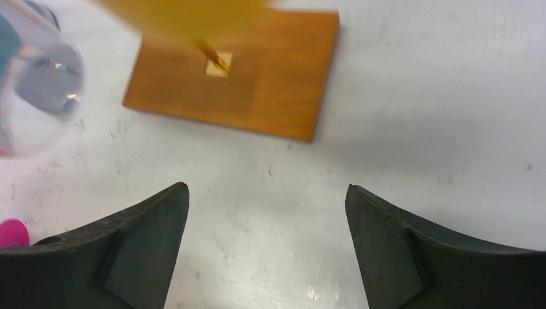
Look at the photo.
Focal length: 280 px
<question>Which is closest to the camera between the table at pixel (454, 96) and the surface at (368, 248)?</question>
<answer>surface at (368, 248)</answer>
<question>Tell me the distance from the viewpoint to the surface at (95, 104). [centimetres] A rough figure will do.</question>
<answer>35</answer>
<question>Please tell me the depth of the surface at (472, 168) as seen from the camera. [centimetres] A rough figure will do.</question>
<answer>22</answer>
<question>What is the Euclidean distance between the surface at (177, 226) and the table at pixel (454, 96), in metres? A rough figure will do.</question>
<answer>0.23</answer>
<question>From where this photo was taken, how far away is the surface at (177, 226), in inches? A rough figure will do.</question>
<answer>5</answer>
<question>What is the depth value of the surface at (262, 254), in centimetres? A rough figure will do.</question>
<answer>25</answer>
